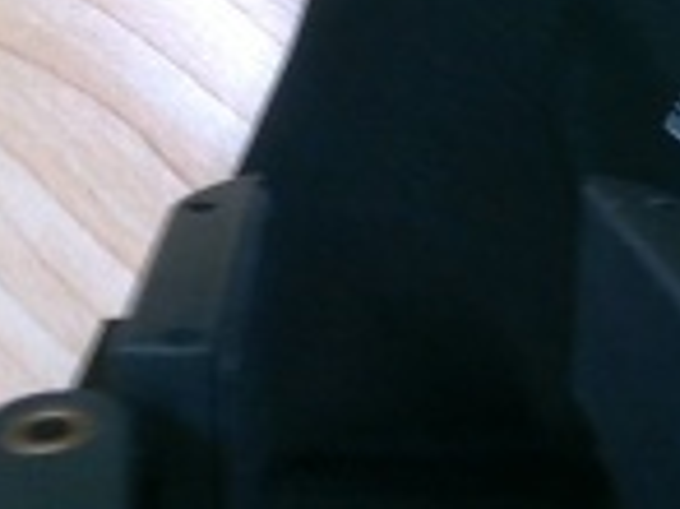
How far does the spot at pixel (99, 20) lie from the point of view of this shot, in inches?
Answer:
Approximately 6.7 in.
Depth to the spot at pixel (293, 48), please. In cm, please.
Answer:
Roughly 15.7 cm from the viewpoint.
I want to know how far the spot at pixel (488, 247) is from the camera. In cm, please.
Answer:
Maybe 12.3 cm.
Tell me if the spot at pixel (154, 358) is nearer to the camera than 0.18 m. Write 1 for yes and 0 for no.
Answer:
1
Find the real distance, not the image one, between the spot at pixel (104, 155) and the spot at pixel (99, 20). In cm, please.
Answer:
I get 2.7 cm.
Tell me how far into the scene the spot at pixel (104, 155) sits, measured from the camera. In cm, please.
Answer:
I'd say 15.9 cm.
